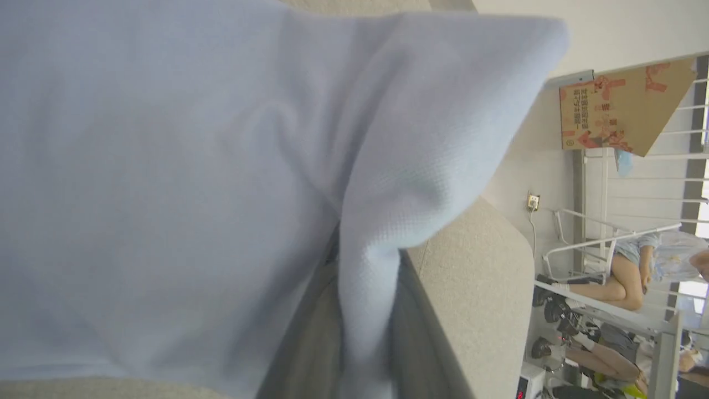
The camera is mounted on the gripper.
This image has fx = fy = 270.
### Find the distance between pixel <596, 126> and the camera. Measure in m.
1.77

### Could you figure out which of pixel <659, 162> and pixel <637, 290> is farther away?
pixel <659, 162>

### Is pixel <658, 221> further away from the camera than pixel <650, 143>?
yes

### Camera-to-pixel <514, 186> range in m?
1.51

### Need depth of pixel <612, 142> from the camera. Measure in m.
1.70

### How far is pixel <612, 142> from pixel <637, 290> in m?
0.91

